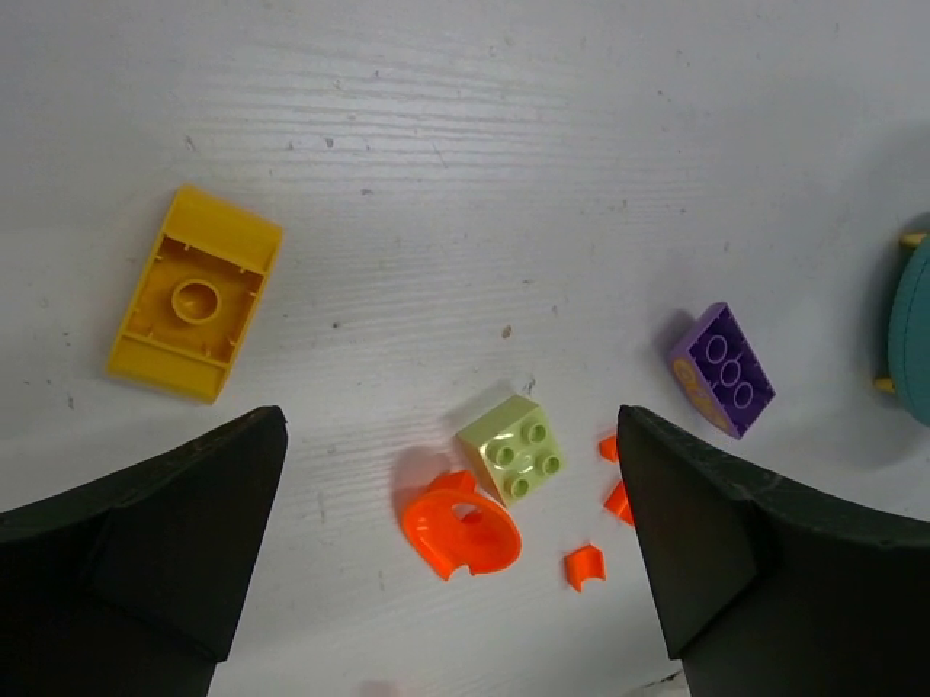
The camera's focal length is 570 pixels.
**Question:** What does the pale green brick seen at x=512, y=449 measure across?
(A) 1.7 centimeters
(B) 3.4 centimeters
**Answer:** (B)

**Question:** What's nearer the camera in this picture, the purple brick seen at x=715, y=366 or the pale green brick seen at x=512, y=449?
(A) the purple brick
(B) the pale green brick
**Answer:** (B)

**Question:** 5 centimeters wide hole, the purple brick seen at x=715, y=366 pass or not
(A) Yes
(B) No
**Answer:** (A)

